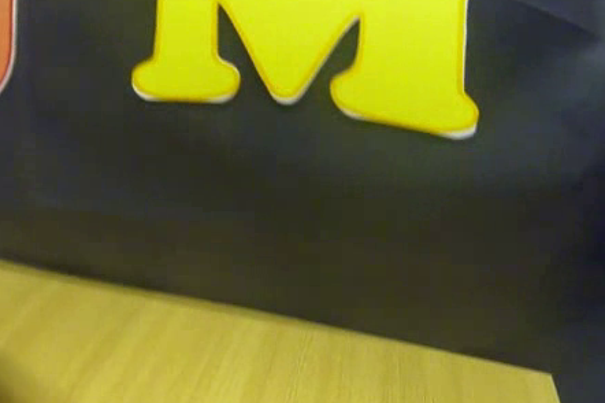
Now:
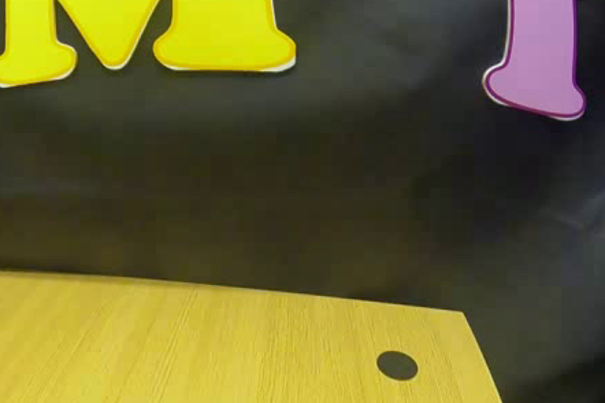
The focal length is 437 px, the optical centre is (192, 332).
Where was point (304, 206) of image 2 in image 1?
[443, 267]
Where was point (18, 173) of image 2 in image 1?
[147, 191]
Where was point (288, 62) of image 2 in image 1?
[469, 129]
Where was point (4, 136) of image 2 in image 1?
[133, 150]
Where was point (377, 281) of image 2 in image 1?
[488, 341]
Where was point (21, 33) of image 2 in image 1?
[174, 40]
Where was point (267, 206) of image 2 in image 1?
[408, 262]
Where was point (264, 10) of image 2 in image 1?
[455, 67]
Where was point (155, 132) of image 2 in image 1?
[312, 173]
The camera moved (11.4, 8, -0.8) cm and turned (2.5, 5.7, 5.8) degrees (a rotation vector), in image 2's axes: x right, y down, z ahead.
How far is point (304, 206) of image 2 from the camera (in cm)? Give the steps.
Same point in image 1: (443, 267)
Lens distortion: too large to triangulate
Estimated depth ≈ 51.7 cm
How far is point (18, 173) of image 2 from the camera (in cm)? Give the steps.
Same point in image 1: (147, 191)
Lens distortion: too large to triangulate
Estimated depth ≈ 54.2 cm
